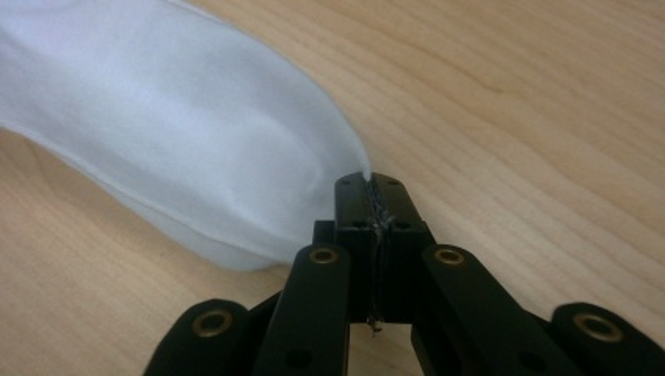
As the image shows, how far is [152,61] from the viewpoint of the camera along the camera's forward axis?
0.424ft

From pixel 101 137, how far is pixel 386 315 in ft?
0.36

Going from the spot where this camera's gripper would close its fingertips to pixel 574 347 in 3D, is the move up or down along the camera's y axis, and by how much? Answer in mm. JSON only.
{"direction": "down", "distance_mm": 18}

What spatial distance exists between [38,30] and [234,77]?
74 millimetres

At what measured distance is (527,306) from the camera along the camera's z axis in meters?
0.13

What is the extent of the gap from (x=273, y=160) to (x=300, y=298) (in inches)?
2.66

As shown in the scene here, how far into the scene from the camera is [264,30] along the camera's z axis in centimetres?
15.1

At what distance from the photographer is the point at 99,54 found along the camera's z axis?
12.7 cm

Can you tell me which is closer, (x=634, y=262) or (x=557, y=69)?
(x=634, y=262)

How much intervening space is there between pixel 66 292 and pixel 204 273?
0.06 meters

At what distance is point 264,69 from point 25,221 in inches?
4.07

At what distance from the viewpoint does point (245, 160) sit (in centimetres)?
11.8

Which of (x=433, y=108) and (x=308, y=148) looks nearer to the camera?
(x=308, y=148)

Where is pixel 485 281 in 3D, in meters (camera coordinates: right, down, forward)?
(0.029, 0.018, 0.064)

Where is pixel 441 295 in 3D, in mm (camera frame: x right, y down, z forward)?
(20, 20, 62)

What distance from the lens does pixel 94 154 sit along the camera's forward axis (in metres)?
0.12

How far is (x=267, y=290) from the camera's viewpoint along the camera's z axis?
0.10m

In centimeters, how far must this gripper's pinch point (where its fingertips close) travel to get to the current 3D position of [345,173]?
1.3

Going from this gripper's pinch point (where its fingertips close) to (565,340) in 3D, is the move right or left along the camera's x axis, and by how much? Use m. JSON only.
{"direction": "right", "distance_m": 0.029}

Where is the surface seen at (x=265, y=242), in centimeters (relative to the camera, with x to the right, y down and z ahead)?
(-2.1, 1.7, 10.7)

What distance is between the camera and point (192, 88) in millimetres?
127

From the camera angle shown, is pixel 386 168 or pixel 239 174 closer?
pixel 239 174

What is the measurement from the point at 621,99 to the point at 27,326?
0.25m

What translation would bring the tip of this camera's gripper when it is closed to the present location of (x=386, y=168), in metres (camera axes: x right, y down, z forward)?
(0.013, -0.014, 0.026)

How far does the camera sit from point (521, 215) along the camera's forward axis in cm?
13.7
